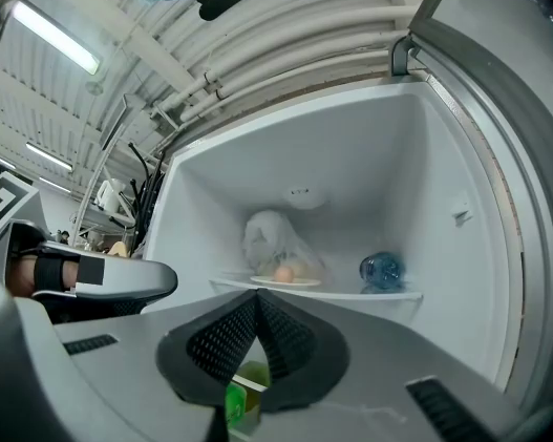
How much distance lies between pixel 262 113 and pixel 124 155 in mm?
1201

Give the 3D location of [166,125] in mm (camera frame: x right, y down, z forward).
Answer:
(-1152, -1026, 1295)

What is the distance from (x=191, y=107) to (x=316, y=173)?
146.7cm

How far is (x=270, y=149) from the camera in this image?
242 millimetres

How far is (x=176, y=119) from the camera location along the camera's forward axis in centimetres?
123.3

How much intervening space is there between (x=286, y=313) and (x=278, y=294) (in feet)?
0.07

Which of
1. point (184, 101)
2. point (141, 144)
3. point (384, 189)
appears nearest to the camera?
point (384, 189)

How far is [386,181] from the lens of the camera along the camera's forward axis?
292mm

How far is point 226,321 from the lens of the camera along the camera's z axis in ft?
0.24

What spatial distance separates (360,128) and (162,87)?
1.93 m

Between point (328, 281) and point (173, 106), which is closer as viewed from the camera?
point (328, 281)

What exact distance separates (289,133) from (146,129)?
2.03m

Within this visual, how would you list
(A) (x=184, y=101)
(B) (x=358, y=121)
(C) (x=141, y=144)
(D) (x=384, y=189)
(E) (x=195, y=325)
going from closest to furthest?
(E) (x=195, y=325), (B) (x=358, y=121), (D) (x=384, y=189), (A) (x=184, y=101), (C) (x=141, y=144)

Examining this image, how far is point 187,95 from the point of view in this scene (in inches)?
37.59

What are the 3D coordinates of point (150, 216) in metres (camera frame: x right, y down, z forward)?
(-0.553, -0.015, 0.577)

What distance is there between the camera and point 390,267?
26.8 cm

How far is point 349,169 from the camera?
0.895 feet

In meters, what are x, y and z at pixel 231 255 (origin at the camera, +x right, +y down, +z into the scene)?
(-0.123, 0.097, 0.423)

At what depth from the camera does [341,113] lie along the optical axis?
0.571ft

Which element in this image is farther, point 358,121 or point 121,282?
point 358,121

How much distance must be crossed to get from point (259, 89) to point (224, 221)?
1203 mm

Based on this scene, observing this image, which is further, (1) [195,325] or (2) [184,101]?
(2) [184,101]

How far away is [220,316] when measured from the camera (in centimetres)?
7.0
